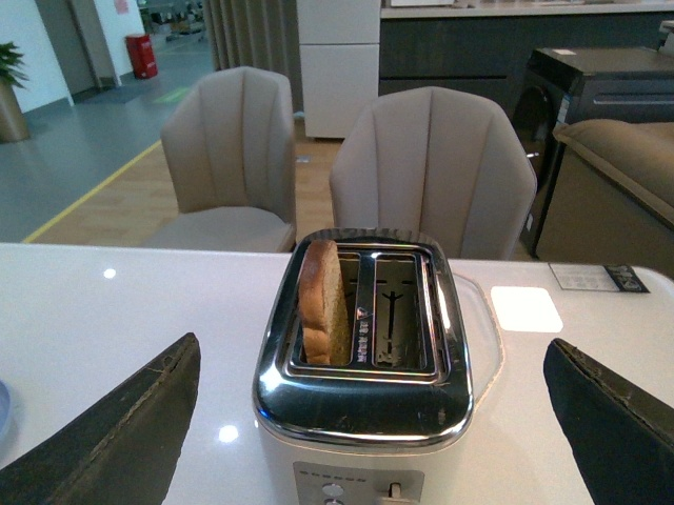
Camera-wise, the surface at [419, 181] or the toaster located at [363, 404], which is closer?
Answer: The toaster located at [363, 404]
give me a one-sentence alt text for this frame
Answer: A wrist camera view of a shiny toaster with a slice of bread in its left slot, on a white table with two upholstered chairs behind it.
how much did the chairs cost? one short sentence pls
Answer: I can't tell the chairs' price from a photo.
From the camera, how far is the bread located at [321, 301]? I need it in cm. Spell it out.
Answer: Thirty centimetres
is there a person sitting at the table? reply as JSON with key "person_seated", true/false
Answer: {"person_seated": false}
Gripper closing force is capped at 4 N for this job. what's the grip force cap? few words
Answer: 4 N
